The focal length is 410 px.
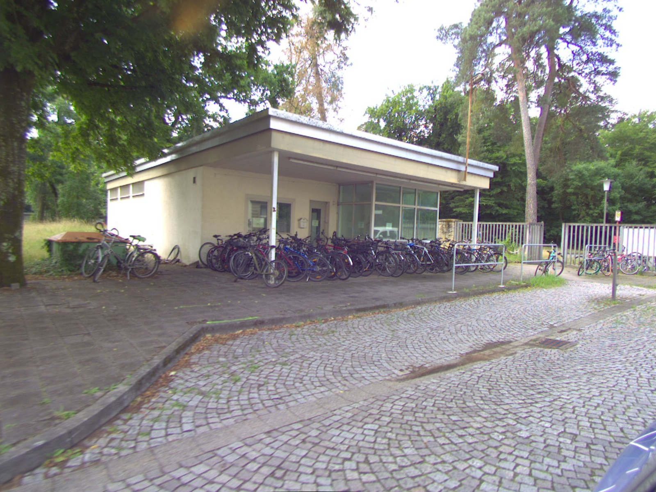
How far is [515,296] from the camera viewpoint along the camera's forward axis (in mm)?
10158

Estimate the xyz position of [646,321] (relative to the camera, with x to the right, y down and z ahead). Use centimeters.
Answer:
(609, 138, 799)

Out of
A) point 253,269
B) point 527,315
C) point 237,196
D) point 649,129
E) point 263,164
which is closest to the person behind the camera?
point 527,315

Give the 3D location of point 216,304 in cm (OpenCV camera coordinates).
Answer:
(-190, 97, 689)

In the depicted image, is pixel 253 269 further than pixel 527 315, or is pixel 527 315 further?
pixel 253 269

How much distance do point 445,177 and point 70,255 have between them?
1094cm

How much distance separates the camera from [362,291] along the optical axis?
9080 mm

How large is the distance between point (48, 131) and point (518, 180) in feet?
150

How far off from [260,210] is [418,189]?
647 cm

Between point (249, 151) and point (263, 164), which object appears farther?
point (263, 164)

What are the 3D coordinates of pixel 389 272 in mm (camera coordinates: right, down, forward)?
(1843, 761, 12288)

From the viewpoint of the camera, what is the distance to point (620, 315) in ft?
27.8

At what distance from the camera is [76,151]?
1389 cm

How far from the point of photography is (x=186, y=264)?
1271cm

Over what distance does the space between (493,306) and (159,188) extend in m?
12.4

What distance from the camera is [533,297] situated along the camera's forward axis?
10.2 metres

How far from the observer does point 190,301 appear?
7023mm

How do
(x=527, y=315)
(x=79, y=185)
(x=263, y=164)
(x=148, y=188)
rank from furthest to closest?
(x=79, y=185) > (x=148, y=188) > (x=263, y=164) > (x=527, y=315)

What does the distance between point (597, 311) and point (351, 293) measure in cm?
531

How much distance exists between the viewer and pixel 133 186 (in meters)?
18.3

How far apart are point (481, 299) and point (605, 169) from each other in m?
49.6

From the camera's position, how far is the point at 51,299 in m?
6.53

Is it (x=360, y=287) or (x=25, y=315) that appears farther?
(x=360, y=287)
